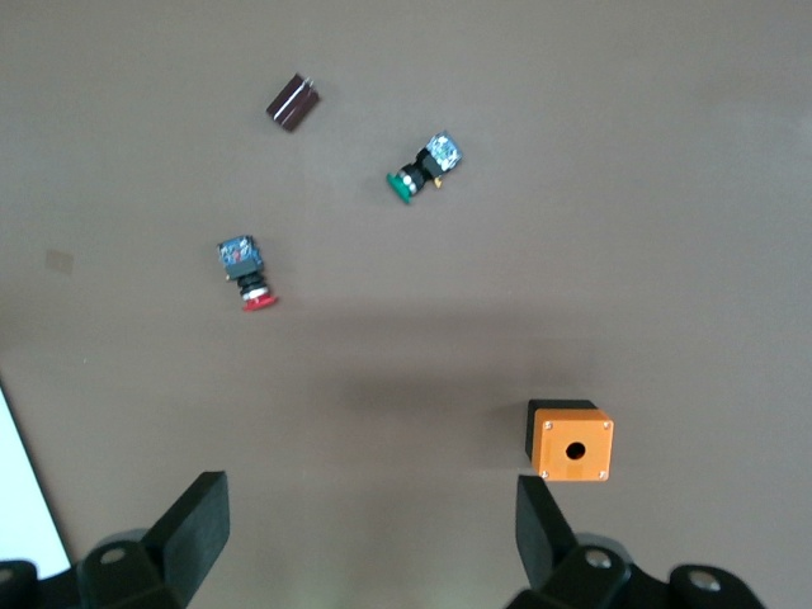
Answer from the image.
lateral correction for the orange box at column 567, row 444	right
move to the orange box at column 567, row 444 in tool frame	right by 186 mm, then down by 132 mm, then forward by 353 mm
